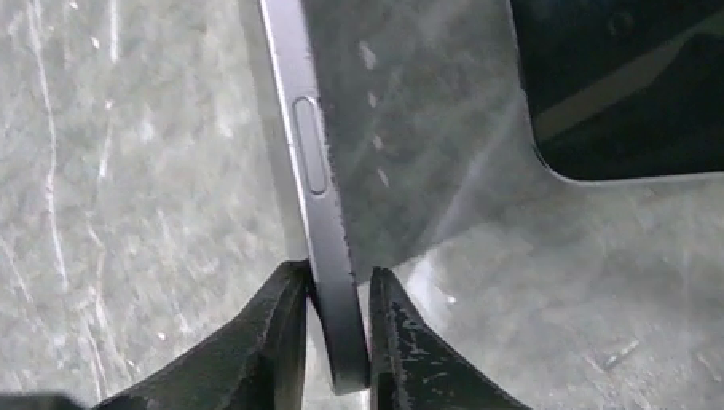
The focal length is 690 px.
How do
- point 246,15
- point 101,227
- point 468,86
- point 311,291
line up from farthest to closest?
1. point 101,227
2. point 246,15
3. point 468,86
4. point 311,291

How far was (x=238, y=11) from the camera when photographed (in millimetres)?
191

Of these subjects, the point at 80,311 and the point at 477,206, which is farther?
the point at 80,311

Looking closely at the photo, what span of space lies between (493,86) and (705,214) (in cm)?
5.1

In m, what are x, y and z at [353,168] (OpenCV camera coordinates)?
(-0.002, -0.010, 0.182)

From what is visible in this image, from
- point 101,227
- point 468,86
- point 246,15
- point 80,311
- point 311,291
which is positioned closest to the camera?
point 311,291

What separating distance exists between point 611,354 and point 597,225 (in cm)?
3.0

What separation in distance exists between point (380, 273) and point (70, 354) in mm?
203

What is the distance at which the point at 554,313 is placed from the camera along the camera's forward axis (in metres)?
0.159

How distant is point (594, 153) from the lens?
13.7 cm

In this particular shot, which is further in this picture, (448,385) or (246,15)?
(246,15)

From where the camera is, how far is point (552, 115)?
0.140 metres

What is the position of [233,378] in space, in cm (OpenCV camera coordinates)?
(-1.6, 2.1, 8.5)

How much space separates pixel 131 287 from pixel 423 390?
0.644 ft

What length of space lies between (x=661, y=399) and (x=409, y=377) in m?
0.090

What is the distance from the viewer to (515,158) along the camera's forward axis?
155 millimetres

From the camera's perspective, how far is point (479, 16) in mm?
151

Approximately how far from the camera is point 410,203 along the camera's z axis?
0.174 metres

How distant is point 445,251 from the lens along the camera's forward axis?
0.562 ft

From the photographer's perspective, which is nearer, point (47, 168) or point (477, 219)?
point (477, 219)

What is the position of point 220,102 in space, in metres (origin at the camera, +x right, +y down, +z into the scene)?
(-0.042, -0.030, 0.204)

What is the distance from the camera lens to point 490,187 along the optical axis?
0.160m

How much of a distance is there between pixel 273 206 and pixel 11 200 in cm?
14.8
